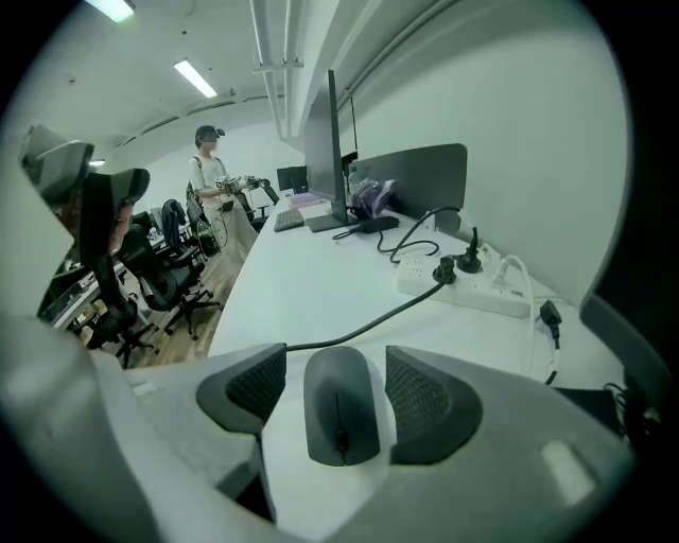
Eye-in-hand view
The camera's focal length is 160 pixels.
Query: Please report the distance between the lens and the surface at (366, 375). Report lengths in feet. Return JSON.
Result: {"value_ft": 0.4}
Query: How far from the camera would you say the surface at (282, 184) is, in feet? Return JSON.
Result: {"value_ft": 7.5}
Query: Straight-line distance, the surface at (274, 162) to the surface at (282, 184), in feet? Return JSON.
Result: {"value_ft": 5.8}
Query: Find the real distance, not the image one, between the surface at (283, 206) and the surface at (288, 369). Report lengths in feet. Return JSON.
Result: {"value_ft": 4.8}
